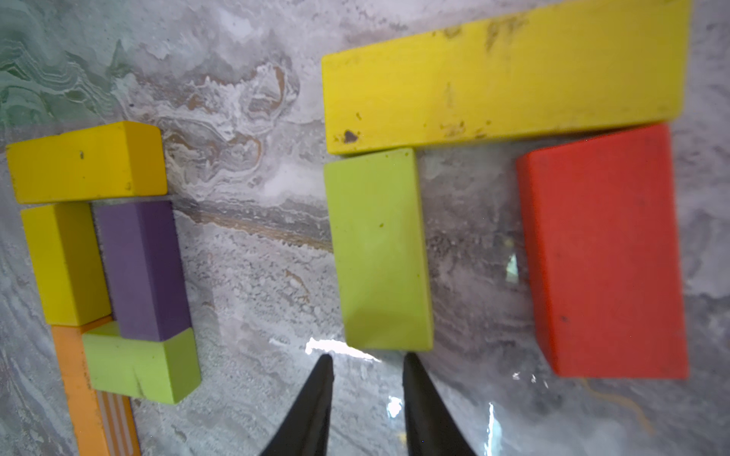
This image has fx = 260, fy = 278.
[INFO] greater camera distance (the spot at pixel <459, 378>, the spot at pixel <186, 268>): the spot at pixel <186, 268>
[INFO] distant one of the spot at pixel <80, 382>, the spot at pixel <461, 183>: the spot at pixel <80, 382>
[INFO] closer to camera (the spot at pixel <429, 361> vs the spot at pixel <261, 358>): the spot at pixel <429, 361>
